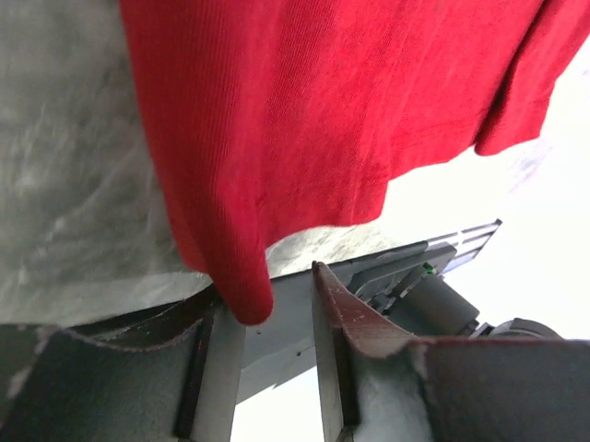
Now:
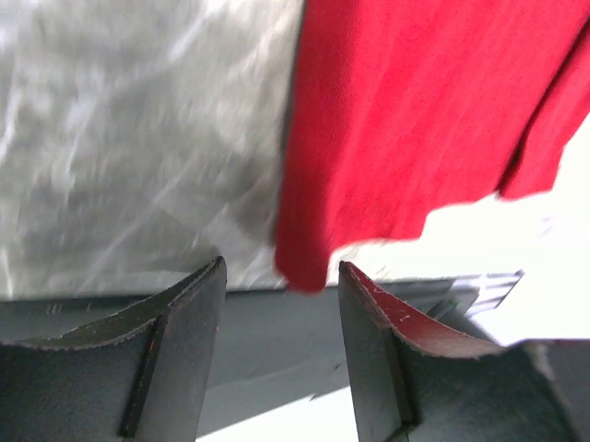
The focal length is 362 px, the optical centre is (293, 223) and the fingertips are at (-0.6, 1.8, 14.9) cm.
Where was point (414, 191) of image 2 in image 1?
[367, 156]
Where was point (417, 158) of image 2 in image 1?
[366, 115]
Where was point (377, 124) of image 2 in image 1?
[298, 70]
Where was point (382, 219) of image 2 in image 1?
[326, 198]
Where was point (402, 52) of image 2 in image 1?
out of view
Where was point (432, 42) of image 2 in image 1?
out of view
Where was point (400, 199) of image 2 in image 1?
[348, 169]
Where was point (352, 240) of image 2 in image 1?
[287, 230]
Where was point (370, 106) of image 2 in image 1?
[274, 38]
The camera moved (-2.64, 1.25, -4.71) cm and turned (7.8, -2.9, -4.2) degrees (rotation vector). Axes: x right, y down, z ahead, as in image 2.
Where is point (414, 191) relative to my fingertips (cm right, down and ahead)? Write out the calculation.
Match in image 1: (367, 156)
Lens distortion: small
Corrected for the turn = (367, 156) rotated by (-7.8, 2.9, 4.2) degrees = (388, 212)
Shift in x = 388 − 414 = -26 px
Pixels from centre = 388 − 293 = 95 px
Depth = (focal length × move right − pixels from centre × move ahead) / shift = (362 × (-2.64) − 95 × (-4.71)) / (-26) = (-955.68 − (-447.45)) / (-26) = -508.23 / (-26) = 19.5 cm
Right of the camera = (x − centre x) × depth / focal length = (414 − 293) × 19.5 / 362 = 6.5 cm
Down from the camera = (y − centre y) × depth / focal length = (191 − 223) × 19.5 / 362 = -1.7 cm
From the fingertips = (right, down, depth) − fingertips = (6.5, -1.7, 19.5) − (-0.6, 1.8, 14.9) = (7.1, -3.5, 4.6) cm
Between the fingers? no
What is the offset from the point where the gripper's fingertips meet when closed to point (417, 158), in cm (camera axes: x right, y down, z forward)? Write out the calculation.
Match in image 1: (366, 115)
Lens distortion: small
Corrected for the turn = (366, 115) rotated by (-7.8, 2.9, 4.2) degrees = (389, 172)
Shift in x = 389 − 417 = -28 px
Pixels from centre = 389 − 293 = 96 px
Depth = (focal length × move right − pixels from centre × move ahead) / shift = (362 × (-2.64) − 96 × (-4.71)) / (-28) = (-955.68 − (-452.16)) / (-28) = -503.52 / (-28) = 18.0 cm
Right of the camera = (x − centre x) × depth / focal length = (417 − 293) × 18.0 / 362 = 6.2 cm
Down from the camera = (y − centre y) × depth / focal length = (158 − 223) × 18.0 / 362 = -3.2 cm
From the fingertips = (right, down, depth) − fingertips = (6.2, -3.2, 18.0) − (-0.6, 1.8, 14.9) = (6.8, -5.0, 3.1) cm
Between the fingers? no
